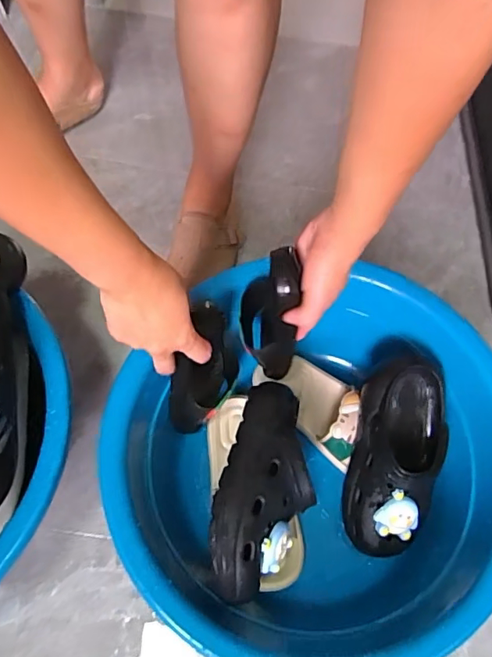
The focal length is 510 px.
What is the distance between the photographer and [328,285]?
468 mm

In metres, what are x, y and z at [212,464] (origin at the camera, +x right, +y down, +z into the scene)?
(-0.043, 0.179, 0.658)

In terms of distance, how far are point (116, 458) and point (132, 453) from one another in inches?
1.24

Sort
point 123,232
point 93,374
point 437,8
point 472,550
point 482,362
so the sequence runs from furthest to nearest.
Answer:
point 93,374, point 482,362, point 472,550, point 123,232, point 437,8

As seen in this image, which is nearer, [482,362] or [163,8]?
[482,362]

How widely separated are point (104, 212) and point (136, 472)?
303 mm

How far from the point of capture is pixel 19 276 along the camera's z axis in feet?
2.00

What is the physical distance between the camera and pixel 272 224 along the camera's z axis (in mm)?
861

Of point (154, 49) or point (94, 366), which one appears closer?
point (94, 366)

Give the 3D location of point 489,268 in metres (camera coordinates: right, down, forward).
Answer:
(0.404, -0.098, 0.821)

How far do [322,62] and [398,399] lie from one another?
2.343 feet

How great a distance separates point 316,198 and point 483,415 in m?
0.46

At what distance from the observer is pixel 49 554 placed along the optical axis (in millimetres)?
636

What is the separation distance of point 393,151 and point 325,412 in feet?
1.37

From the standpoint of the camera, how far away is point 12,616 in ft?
2.00

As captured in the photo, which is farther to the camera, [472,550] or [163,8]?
[163,8]

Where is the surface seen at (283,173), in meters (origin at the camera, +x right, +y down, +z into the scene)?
(0.069, -0.273, 0.907)

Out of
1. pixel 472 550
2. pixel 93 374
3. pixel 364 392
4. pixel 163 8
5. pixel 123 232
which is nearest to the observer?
pixel 123 232

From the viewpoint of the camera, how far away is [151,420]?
60.7 cm

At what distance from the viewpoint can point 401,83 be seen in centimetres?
31.4

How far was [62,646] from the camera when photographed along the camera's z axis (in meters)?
0.60

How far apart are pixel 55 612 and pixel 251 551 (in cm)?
28.6

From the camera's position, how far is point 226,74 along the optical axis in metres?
0.57
